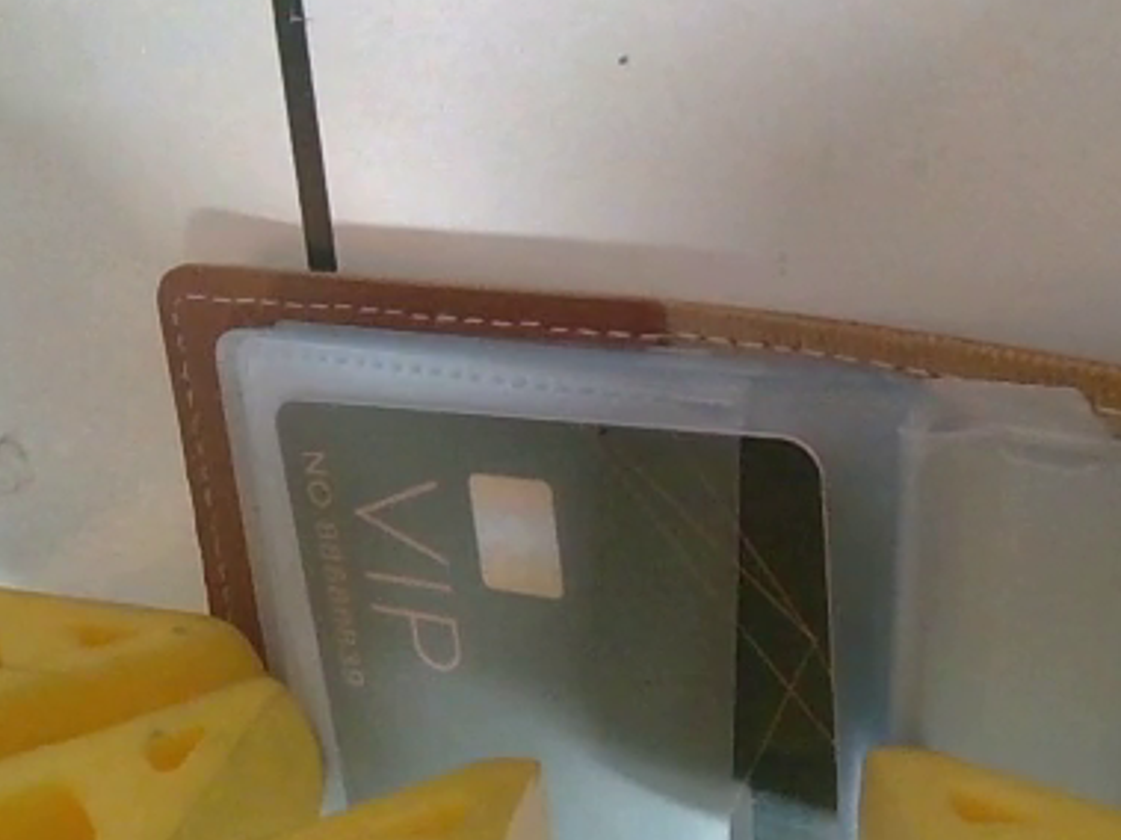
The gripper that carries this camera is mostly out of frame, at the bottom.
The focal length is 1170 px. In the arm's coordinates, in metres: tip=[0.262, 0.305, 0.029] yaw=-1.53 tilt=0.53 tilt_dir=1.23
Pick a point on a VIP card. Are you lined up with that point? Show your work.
VIP card: at (590, 581)
Spot straight below the gripper: (739, 772)
Error right in the image ≈ -0.013 m
Error up in the image ≈ 0.015 m
Image right, in the arm's axes = (cos(yaw), sin(yaw)) = (cos(-1.53), sin(-1.53)) = (0.041, -0.999)
Image up, in the arm's axes = (-sin(yaw), cos(yaw)) = (0.999, 0.041)
Move = error right × image right + error up × image up = -0.013 × (0.041, -0.999) + 0.015 × (0.999, 0.041) = (0.014, 0.014) m
Goal = tip + move = (0.262, 0.305) + (0.014, 0.014) = (0.276, 0.319) m
Length of the move = √(0.014² + 0.014²) = 0.01980 m
Lined up (within 0.02 m)? 0.01980 < 0.02, so yes
